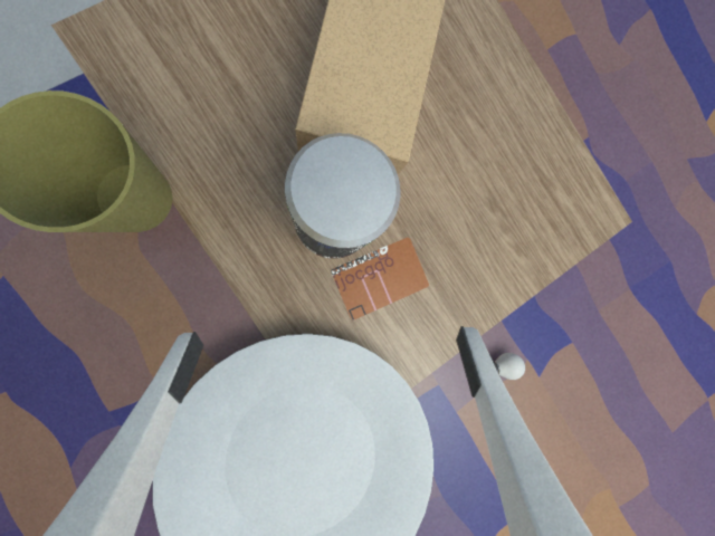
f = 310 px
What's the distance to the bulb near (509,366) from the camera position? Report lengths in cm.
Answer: 30.2 cm
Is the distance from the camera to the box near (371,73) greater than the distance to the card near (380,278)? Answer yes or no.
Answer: No
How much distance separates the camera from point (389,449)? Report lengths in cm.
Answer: 29.6 cm
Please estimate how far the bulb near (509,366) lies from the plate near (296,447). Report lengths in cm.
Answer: 21.4 cm
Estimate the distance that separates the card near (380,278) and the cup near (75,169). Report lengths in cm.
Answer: 26.8 cm
